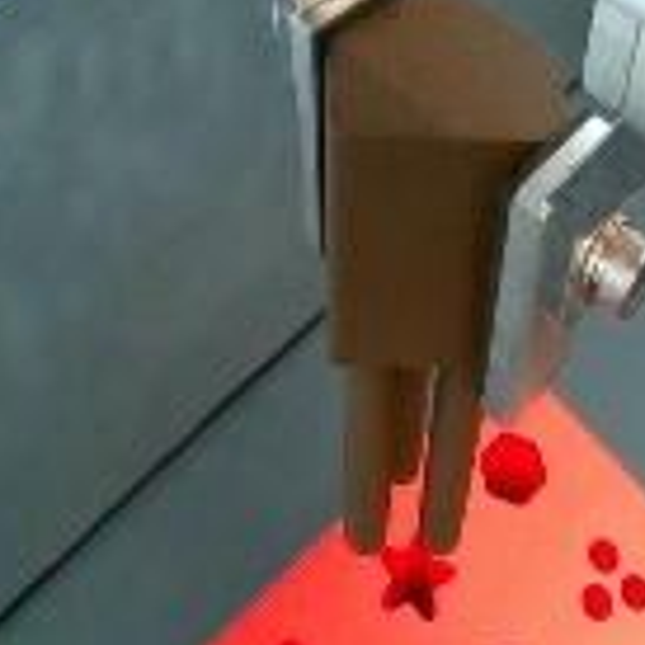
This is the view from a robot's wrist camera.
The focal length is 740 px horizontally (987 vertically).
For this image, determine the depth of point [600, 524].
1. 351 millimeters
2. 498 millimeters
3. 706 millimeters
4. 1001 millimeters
1.
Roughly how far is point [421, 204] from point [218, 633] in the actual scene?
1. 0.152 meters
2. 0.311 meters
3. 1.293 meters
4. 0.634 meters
2.
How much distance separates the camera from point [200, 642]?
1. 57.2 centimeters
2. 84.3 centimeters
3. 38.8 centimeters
3.
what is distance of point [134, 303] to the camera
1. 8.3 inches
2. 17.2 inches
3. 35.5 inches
2.
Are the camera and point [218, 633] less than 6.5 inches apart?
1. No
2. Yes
1.
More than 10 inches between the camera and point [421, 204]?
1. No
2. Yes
1.
